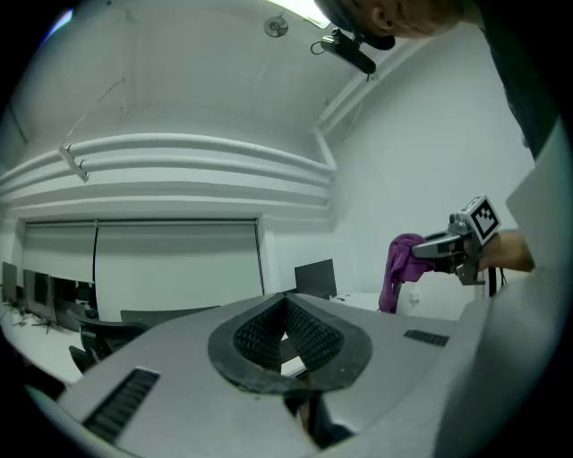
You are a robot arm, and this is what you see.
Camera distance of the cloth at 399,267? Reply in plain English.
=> The depth is 21.7 cm.
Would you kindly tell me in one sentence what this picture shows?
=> It shows a wide-angle view past a dark gripper into a white office-like room, where a second gripper at the right is holding up a purple cloth.
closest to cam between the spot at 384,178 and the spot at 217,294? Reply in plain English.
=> The spot at 217,294 is closest.
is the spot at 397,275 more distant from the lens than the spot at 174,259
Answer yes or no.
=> No
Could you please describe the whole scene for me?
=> This is a fisheye view of a white-walled room with pipes running along the upper wall, a pale blind or panel below them, and desks with monitors at the left. Dark gripper fingers with a textured inner surface are in the foreground. On the right, a person wearing a cap is partly visible, and a hand-held gripper with a black-and-white marker cube holds a purple cloth.
